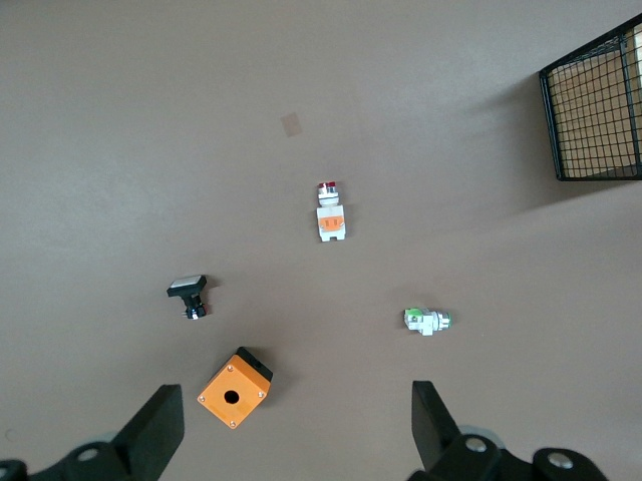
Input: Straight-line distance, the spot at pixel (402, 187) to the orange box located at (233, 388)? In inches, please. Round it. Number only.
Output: 15
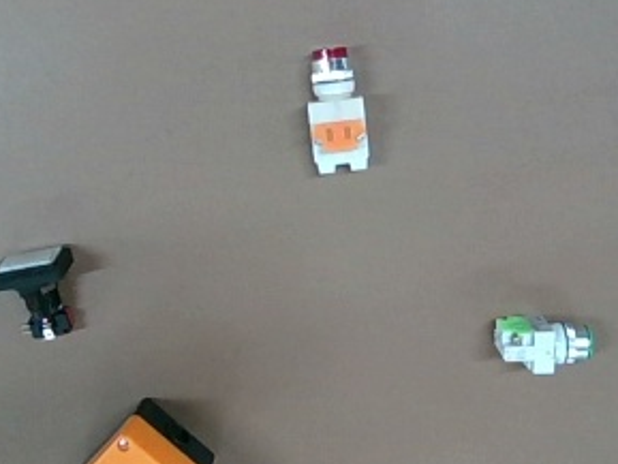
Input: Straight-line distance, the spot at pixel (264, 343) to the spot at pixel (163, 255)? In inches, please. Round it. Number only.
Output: 4
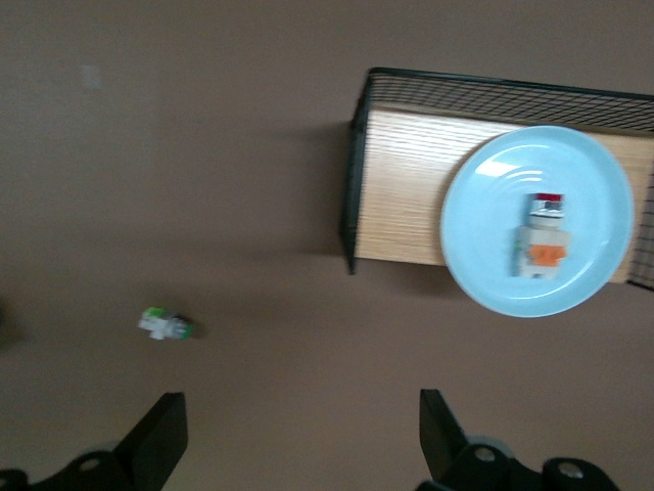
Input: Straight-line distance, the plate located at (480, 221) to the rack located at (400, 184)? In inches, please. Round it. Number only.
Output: 3
